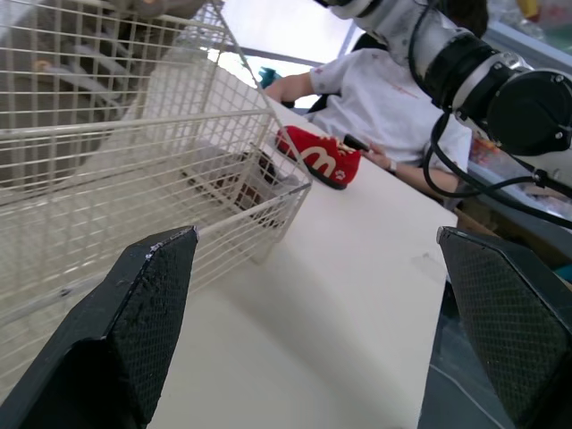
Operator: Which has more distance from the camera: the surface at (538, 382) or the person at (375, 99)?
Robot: person at (375, 99)
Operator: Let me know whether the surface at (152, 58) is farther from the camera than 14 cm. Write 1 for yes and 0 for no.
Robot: 1
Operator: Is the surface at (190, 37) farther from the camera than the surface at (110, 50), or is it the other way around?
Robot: surface at (190, 37)
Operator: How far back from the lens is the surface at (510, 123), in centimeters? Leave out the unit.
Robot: 26.3
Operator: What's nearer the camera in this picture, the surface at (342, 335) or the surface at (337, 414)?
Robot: surface at (337, 414)
